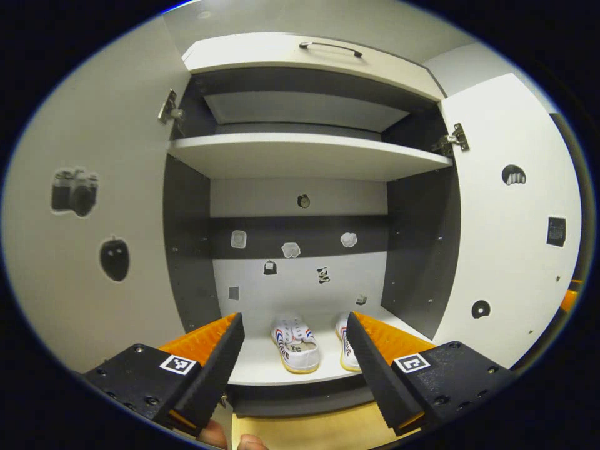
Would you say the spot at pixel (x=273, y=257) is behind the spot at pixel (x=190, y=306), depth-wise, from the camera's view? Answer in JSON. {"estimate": true}
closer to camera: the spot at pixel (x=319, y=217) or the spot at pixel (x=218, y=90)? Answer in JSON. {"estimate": "spot at pixel (x=218, y=90)"}
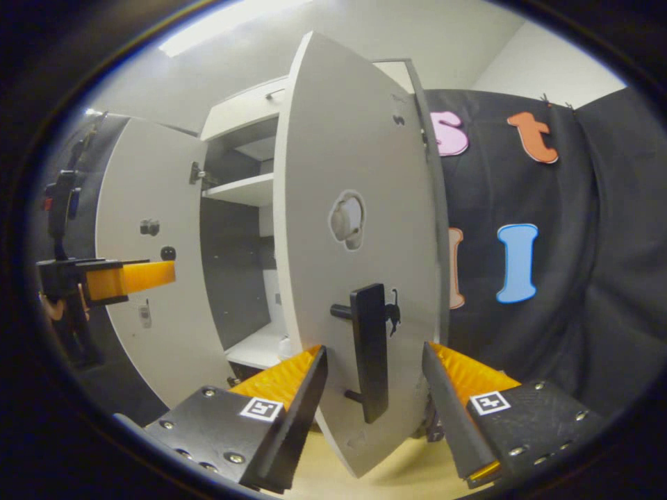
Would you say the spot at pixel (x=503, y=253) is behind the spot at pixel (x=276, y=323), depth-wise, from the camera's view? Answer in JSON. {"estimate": false}
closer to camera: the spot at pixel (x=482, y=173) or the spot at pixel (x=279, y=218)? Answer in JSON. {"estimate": "spot at pixel (x=279, y=218)"}
